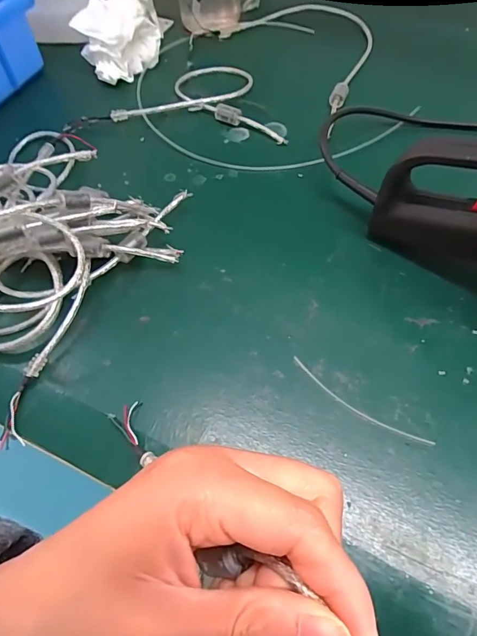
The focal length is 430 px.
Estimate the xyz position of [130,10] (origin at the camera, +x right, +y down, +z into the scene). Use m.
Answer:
(-0.118, -0.336, 0.469)

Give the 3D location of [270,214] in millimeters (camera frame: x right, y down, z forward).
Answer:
(29, -93, 387)

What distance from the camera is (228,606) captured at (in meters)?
0.119

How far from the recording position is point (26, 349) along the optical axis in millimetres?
325

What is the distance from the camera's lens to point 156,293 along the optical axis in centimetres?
34.8

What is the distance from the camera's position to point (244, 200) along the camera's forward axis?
1.298 feet

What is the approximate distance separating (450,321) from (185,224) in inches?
9.17

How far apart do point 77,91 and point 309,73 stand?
26.7cm

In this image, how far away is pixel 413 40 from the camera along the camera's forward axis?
1.678ft

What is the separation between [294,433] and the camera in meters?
0.286

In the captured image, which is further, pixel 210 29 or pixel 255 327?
pixel 210 29

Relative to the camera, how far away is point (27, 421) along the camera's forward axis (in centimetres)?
29.5

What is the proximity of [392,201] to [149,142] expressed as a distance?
255 millimetres

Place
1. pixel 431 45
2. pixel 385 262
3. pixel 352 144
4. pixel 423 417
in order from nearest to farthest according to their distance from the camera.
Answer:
pixel 423 417, pixel 385 262, pixel 352 144, pixel 431 45

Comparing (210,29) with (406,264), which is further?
(210,29)

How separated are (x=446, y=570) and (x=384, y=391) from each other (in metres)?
0.110

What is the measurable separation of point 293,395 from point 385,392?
2.54 inches

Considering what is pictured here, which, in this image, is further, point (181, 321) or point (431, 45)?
point (431, 45)

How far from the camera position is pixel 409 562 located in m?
0.245

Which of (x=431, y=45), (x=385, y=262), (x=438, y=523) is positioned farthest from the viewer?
(x=431, y=45)

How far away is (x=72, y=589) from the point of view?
12.0 cm

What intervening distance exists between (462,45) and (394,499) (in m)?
0.524

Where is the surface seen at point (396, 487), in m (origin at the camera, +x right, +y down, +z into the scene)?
(0.100, 0.107, 0.266)
